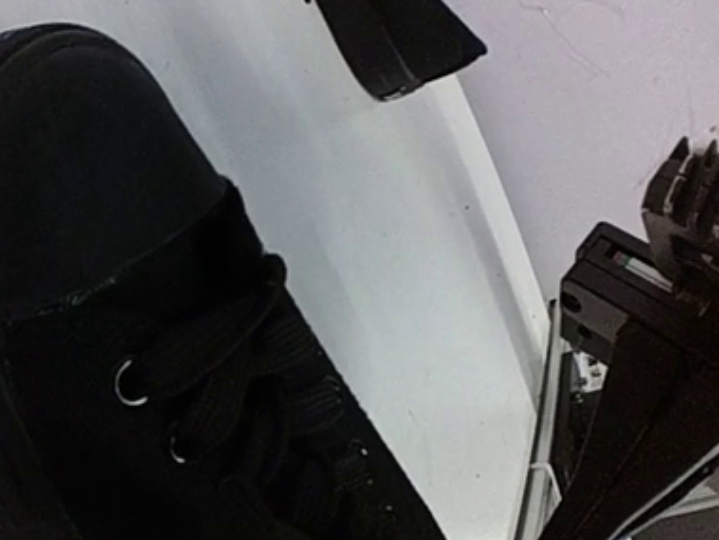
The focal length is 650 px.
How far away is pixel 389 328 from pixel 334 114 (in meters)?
0.111

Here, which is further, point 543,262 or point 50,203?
point 543,262

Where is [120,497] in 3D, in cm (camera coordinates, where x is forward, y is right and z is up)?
(10.2, -4.0, -4.0)

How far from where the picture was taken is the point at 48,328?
0.313 feet

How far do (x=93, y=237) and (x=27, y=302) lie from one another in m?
0.017

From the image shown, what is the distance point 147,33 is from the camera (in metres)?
0.200

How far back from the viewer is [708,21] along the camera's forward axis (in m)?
0.566

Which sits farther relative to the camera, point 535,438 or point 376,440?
point 535,438

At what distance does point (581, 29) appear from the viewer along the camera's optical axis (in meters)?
0.608

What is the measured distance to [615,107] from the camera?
0.626 meters

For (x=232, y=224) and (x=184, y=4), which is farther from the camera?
(x=184, y=4)

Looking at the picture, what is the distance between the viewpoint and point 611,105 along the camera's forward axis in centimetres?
62.7

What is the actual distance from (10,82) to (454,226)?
37.2cm

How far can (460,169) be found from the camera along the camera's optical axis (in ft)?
1.689

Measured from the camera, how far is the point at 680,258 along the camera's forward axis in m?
0.133

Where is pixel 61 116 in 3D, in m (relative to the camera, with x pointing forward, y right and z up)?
(0.105, -0.053, 0.028)

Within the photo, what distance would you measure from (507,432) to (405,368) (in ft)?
0.542

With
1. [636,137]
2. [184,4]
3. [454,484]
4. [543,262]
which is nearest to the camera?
[184,4]

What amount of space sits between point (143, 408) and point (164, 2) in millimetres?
168

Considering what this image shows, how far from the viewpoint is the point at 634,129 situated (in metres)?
0.628

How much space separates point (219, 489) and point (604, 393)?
0.110 meters

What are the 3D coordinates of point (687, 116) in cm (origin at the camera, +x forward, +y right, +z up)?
(60.8, 34.8, 15.7)

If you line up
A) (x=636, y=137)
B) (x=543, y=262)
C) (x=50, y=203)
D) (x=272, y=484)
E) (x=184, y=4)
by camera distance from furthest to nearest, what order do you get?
1. (x=543, y=262)
2. (x=636, y=137)
3. (x=184, y=4)
4. (x=272, y=484)
5. (x=50, y=203)
